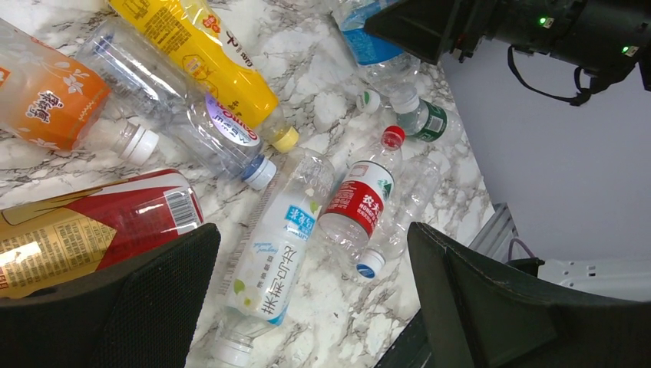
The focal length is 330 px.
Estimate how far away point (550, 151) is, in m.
0.685
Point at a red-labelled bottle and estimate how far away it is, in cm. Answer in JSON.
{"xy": [73, 233], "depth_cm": 19.8}
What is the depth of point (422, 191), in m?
0.540
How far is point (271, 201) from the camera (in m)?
0.320
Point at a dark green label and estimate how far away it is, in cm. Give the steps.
Position in the image: (430, 133)
Opposite edges: (427, 141), (437, 106)
Size in the image = sqrt((437 - 427)^2 + (141 - 106)^2) = 36 px
True size ≈ 5.8 cm
Depth = focal length * true size / size in the image = 330 * 5.8 / 36 = 53.2 cm
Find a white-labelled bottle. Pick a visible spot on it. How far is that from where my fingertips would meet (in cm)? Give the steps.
Where the fingertips would meet: at (312, 229), depth ≈ 14.9 cm
White-labelled bottle: at (265, 261), depth ≈ 29.0 cm
Ahead = object depth - fingertip depth = 29.0 - 14.9 = 14.1 cm
Right of the fingertips ≈ -4.8 cm
Down from the fingertips ≈ 4.5 cm
Distance = sqrt(ahead^2 + right^2 + down^2) = sqrt(14.1^2 + (-4.8)^2 + 4.5^2) = 15.6 cm
